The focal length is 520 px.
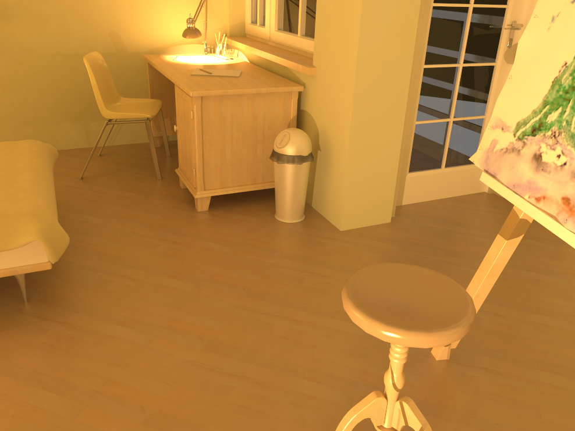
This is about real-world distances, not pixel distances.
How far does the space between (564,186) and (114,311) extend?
67.9 inches

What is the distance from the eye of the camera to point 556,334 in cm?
214

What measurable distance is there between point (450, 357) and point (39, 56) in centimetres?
342

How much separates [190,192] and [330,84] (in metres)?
1.17

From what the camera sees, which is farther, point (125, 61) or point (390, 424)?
point (125, 61)

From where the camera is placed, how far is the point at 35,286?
2.30 m

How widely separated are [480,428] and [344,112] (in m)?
1.64

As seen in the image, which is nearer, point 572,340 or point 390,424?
point 390,424

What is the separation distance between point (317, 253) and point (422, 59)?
4.15 ft

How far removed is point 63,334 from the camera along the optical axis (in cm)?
201

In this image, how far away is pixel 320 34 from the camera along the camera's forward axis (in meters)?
2.82

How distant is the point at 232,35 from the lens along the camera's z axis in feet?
13.7

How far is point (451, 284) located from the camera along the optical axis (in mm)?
1420

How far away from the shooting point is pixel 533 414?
1.73 meters

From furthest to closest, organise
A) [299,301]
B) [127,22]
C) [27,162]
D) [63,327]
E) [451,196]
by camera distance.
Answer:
[127,22] → [451,196] → [27,162] → [299,301] → [63,327]

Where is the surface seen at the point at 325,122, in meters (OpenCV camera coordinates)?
(0.21, -0.53, 2.92)

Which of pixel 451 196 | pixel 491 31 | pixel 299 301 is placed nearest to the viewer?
pixel 299 301

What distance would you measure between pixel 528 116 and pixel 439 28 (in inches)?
61.2

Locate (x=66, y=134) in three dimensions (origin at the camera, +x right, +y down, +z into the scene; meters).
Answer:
(-1.72, -0.63, 4.00)

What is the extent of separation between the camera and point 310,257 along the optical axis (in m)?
2.64

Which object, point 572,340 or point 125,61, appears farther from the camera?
point 125,61

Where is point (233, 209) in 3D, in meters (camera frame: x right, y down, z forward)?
(-0.33, -0.04, 3.14)

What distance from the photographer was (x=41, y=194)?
7.18 ft
